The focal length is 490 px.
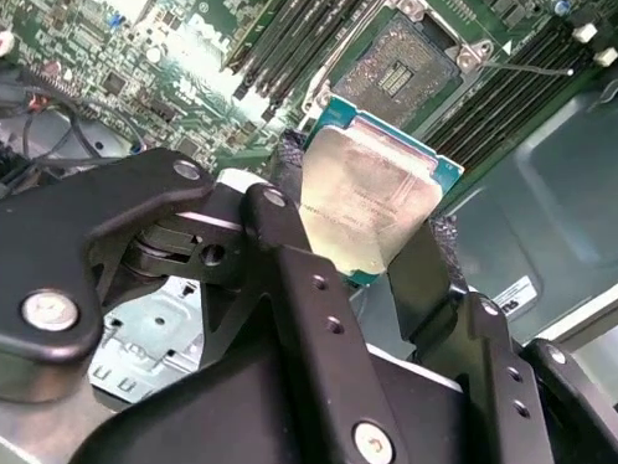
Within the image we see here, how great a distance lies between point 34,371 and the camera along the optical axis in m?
0.057

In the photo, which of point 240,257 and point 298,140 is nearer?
point 240,257

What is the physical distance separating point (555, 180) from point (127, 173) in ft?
0.818

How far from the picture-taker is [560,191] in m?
0.265

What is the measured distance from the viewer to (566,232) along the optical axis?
0.243 m

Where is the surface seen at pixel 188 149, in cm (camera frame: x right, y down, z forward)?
(-8.0, -5.5, 33.1)

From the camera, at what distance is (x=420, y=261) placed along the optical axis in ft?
0.471

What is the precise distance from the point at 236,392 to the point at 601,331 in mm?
189

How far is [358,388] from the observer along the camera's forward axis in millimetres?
68

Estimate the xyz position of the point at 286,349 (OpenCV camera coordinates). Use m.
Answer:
(-0.003, 0.018, 0.075)

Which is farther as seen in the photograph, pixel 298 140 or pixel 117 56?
pixel 117 56

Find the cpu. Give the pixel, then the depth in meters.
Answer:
(370, 201), 0.145 meters

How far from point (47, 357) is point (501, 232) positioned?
0.881 ft

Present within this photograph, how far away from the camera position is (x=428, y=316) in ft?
0.424

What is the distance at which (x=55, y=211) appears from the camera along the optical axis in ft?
0.251

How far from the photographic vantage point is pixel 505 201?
11.71 inches

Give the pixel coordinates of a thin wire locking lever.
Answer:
[540, 70]

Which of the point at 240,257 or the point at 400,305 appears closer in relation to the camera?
the point at 240,257

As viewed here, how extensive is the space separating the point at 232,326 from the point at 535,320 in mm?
178
